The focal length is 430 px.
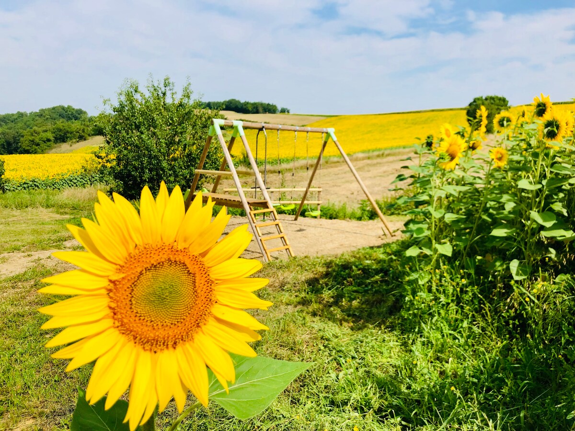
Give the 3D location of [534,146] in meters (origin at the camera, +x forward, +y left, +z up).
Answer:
(3.26, -1.89, 0.53)

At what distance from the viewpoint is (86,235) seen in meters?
0.57

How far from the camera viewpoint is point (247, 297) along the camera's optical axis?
2.09ft

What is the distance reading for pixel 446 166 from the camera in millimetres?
3412

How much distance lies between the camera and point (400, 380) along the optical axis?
2580mm

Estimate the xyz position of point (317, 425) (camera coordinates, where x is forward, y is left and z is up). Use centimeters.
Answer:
(225, -16, -111)

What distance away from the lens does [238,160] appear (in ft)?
44.7

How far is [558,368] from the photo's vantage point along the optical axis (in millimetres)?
2420

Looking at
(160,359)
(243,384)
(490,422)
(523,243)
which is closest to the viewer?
(160,359)

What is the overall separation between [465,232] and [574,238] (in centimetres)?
93

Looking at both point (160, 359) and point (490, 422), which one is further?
point (490, 422)

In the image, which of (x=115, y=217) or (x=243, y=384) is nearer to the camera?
(x=115, y=217)

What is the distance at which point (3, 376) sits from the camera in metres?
2.90

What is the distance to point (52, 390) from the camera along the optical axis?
8.93ft

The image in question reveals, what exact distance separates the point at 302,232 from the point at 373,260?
2.78 m

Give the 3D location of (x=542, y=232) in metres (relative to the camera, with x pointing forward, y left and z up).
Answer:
(2.85, -1.70, -0.12)

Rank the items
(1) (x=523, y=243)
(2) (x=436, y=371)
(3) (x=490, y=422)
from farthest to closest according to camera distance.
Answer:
1. (1) (x=523, y=243)
2. (2) (x=436, y=371)
3. (3) (x=490, y=422)

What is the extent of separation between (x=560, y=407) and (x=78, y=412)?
2.45 metres

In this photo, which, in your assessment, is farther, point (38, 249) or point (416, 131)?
point (416, 131)

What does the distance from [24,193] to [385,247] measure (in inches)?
475

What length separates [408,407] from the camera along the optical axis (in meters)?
2.38

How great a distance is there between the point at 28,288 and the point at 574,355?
500cm

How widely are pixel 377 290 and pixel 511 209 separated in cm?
134
